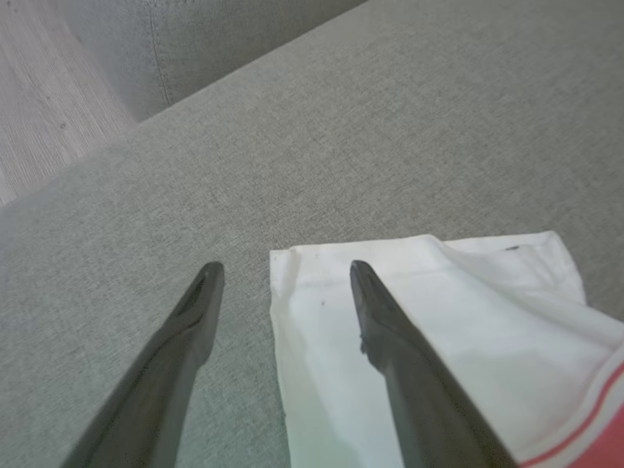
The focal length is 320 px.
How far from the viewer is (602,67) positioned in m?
0.178

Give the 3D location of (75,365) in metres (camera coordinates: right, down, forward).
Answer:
(-0.100, 0.056, 0.122)

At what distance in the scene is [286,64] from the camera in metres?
0.177

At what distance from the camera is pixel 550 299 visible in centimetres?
13.3

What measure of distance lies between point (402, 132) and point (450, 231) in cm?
5.4

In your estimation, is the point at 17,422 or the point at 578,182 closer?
the point at 17,422

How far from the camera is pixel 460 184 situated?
0.501ft

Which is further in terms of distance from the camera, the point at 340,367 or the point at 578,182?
the point at 578,182

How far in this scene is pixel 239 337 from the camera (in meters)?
0.129

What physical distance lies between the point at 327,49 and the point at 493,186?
11.4 cm

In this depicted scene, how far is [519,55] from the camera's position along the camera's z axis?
178 mm

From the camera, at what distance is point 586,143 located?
0.163m

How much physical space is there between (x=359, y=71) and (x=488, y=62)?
68mm

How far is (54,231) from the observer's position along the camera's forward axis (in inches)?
5.52

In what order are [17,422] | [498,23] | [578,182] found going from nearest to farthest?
[17,422] → [578,182] → [498,23]

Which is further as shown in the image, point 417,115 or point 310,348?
point 417,115

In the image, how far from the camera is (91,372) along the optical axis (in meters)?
0.122

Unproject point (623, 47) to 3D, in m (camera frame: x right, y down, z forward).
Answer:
(0.175, -0.105, 0.184)

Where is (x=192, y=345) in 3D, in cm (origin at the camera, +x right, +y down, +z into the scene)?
(-2.9, 2.7, 7.3)

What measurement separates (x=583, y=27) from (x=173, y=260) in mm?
258

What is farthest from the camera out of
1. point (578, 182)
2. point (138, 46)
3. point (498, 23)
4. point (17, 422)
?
point (138, 46)

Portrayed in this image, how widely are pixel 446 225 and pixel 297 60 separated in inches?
4.69

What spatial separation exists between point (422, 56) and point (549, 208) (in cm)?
10.1
